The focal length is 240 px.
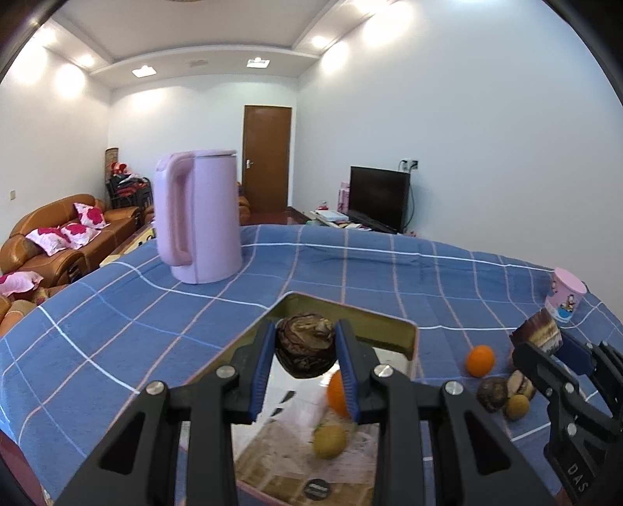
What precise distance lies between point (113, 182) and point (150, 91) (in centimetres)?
179.0

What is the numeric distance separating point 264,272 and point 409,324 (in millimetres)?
265

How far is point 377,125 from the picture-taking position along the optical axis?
183.4 centimetres

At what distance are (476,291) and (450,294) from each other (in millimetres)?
69

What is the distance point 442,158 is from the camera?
1262mm

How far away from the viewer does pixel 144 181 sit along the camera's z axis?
10.210 feet

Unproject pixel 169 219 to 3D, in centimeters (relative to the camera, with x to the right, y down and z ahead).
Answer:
(-17.7, -6.1, 27.2)

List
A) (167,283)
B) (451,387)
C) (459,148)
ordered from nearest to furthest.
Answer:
(451,387)
(167,283)
(459,148)

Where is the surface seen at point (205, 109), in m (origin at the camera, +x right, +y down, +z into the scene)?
(-1.723, -2.717, 3.213)

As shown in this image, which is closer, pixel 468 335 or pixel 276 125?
pixel 468 335

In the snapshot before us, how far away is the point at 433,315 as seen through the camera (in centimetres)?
30.7

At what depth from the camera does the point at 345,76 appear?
210.2 cm

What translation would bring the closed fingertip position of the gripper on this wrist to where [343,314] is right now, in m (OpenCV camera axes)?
(0.042, 0.017, 0.122)

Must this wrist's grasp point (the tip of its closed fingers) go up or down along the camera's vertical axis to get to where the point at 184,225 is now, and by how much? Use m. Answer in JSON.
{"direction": "up", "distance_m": 0.096}

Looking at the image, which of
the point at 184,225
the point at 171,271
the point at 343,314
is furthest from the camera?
the point at 171,271

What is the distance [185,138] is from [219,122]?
0.66m

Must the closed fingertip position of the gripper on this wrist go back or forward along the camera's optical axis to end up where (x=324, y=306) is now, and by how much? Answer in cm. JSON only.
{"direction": "forward", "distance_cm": 12.9}

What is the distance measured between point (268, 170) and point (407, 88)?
121.36 inches

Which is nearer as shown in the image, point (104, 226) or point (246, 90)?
point (104, 226)

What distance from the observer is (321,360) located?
0.370ft

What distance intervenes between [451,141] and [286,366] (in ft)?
5.39

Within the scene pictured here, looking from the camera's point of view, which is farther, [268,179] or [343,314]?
[268,179]

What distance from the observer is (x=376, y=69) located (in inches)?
63.40

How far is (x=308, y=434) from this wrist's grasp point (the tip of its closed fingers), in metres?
0.10

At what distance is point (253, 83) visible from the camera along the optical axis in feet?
10.80

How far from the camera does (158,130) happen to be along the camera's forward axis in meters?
3.04

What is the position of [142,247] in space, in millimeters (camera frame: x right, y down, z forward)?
(-344, -40, 419)
